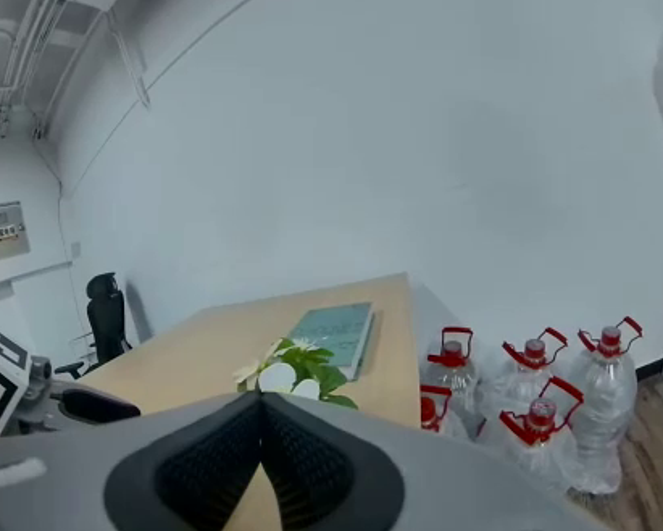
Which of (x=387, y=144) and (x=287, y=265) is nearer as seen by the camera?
(x=387, y=144)

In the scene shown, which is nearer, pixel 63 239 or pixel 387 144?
pixel 387 144

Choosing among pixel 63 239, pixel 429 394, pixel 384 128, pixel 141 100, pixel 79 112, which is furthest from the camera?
pixel 63 239

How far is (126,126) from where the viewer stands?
3.492ft

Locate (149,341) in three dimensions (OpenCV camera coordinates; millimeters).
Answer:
(-714, 309, 768)

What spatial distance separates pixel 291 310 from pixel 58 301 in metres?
2.43

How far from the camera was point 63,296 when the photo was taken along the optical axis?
1410mm

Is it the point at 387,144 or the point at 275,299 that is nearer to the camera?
the point at 387,144

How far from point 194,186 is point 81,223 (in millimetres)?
1571

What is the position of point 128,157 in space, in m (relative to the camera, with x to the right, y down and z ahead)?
(-1.215, -0.714, 1.112)

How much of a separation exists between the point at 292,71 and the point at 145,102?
926 mm

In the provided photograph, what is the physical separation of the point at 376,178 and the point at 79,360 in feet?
9.36

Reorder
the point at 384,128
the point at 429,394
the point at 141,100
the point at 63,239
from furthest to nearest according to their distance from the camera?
1. the point at 63,239
2. the point at 141,100
3. the point at 384,128
4. the point at 429,394

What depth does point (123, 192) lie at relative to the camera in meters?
1.19

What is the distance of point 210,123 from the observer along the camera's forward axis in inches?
36.85

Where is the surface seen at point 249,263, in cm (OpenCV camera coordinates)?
(-36.4, -0.9, 105.0)

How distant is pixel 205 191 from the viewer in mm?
1023

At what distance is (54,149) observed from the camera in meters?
1.35

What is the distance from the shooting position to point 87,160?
123.7 cm

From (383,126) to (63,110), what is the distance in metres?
2.82

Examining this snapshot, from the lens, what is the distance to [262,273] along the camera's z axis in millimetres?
1045

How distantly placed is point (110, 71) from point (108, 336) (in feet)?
6.24

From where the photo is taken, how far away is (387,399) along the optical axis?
30.4 cm
